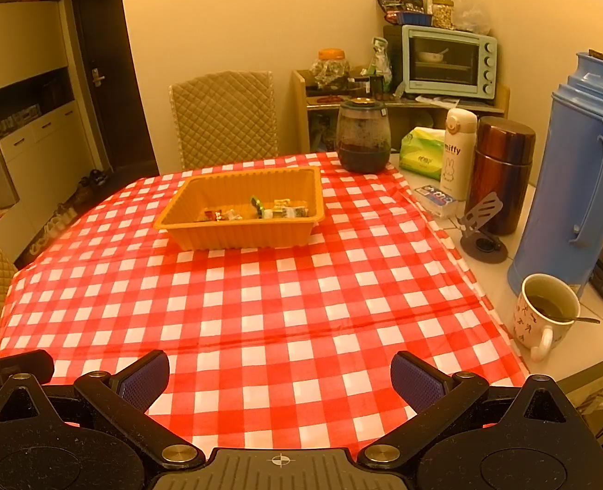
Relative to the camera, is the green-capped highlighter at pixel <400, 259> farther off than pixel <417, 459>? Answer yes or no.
I can't find the green-capped highlighter in this picture.
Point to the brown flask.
<501, 173>
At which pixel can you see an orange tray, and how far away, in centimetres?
<207, 235>, 54.4 centimetres
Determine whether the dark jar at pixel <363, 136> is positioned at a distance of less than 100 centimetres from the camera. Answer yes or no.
Yes.
